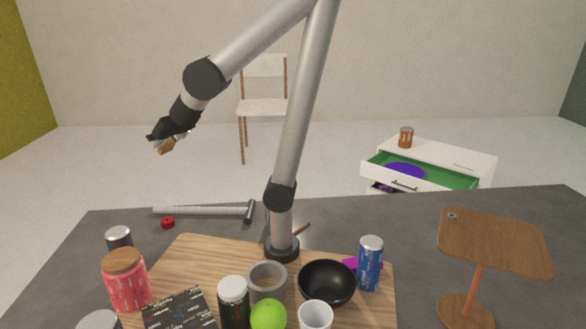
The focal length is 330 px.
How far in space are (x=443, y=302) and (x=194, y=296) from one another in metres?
0.56

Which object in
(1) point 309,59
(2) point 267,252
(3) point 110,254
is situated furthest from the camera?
(2) point 267,252

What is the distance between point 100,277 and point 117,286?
185 millimetres

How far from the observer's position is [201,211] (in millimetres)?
1041

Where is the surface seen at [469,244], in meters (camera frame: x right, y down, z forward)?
(0.320, 0.145, 0.592)

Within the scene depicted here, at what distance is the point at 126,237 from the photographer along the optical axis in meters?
0.76

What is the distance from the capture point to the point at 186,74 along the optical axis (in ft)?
1.99

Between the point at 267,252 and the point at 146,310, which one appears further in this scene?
the point at 267,252

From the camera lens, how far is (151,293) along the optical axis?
0.75m

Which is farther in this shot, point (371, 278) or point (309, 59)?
point (371, 278)

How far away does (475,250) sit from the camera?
1.897ft

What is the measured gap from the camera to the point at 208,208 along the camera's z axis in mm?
1044

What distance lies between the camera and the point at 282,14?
0.58m

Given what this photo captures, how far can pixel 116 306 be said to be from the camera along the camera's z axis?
0.71 meters

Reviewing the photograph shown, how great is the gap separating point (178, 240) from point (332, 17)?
0.72 m

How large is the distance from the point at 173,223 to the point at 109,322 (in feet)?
1.48

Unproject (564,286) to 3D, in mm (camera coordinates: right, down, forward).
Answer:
(649, 293, 783)

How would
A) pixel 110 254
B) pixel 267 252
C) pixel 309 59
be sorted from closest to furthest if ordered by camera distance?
pixel 309 59 → pixel 110 254 → pixel 267 252

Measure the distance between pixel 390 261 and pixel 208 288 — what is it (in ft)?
1.54

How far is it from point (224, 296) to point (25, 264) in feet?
5.62

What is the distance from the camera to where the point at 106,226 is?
3.293 ft

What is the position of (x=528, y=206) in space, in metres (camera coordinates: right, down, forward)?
(0.784, 0.141, 1.091)
